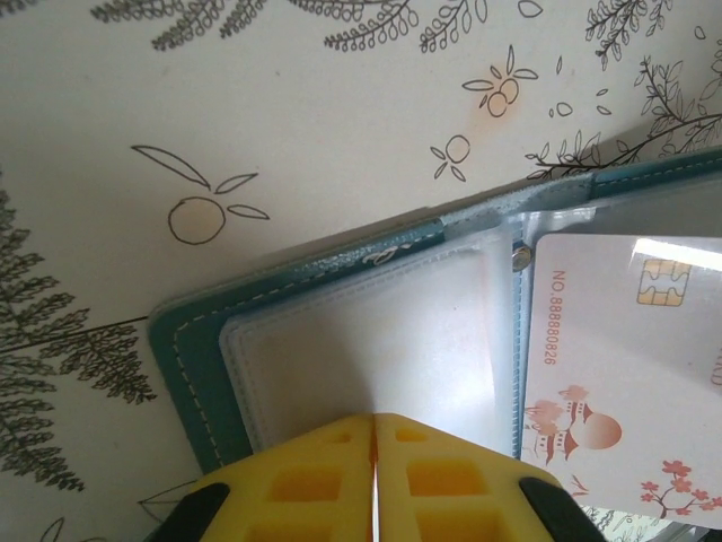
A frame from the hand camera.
### Teleop check — nudging the hand 1.4 inches forward, would it still be short of the gold chip located at (666, 283)?
no

### To get my fingers lined up with the gold chip located at (666, 283), which way and how far do I move sideways in inches? Number only. Count right as positive.
2.5

### Is the gripper's aim off the credit card located at (632, 374) by no more than 1.6 inches?
no

### In this picture, the small metal rivet located at (518, 258) is left of the gripper or right?
right

### Determine if the end effector, advanced 2.3 inches along its pointing direction, would still be short of the small metal rivet located at (518, 258).
no

